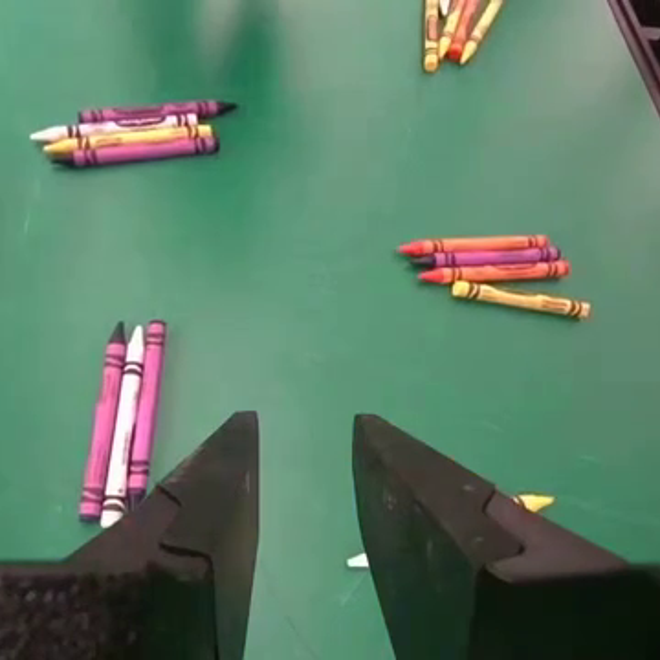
<question>fingertips to the orange-red crayon at (549, 268), forward component along the approach axis only (m)? Number only.</question>
<answer>0.23</answer>
<question>Looking at the image, is the orange-red crayon at (549, 268) situated on the gripper's left or right?</question>
<answer>right</answer>
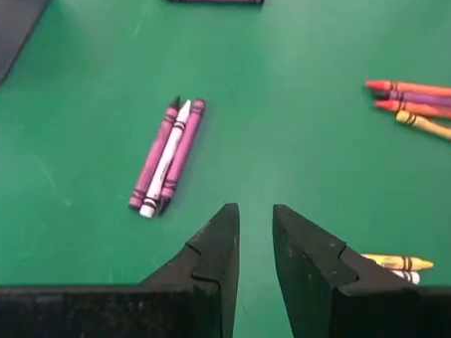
<question>fingertips to the white crayon at (148, 208), forward component along the approach axis only (m)? Number only.</question>
<answer>0.10</answer>
<question>Looking at the image, is the white crayon at (148, 208) situated on the gripper's left or right?</question>
<answer>left</answer>
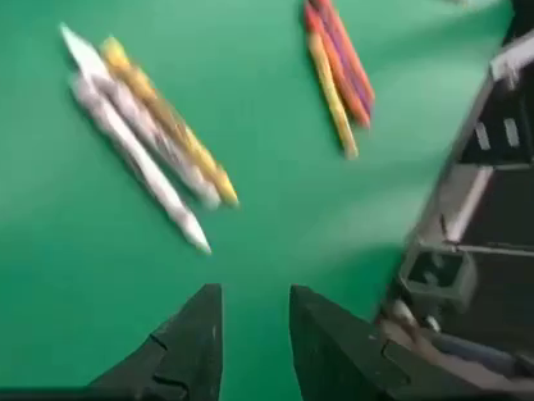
<question>fingertips to the yellow crayon at (127, 71), forward component along the approach axis only (m)? Number only.</question>
<answer>0.08</answer>
<question>Looking at the image, is the yellow crayon at (127, 71) situated on the gripper's left or right?</question>
<answer>left</answer>
